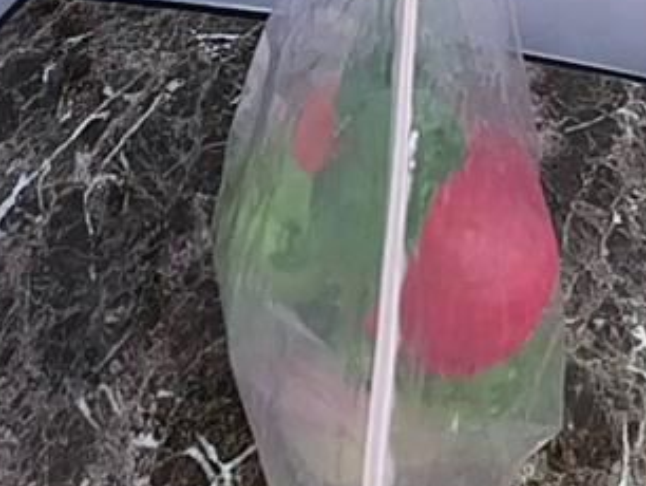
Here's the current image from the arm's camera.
The point at (218, 24) is how far from the camera (millimetres)?
around 625 mm
Say the depth of the point at (26, 446). (Unit: millimetres)
around 386 mm
Tell me how far it is between the point at (613, 406) and the point at (24, 30). (Unit: millimetres)
around 595 mm
Depth check: which is nearer the camera, the point at (165, 174) or the point at (24, 30)?
the point at (165, 174)
How far into the scene is the point at (41, 370), counting from the camera (millimetres)?
around 417 mm
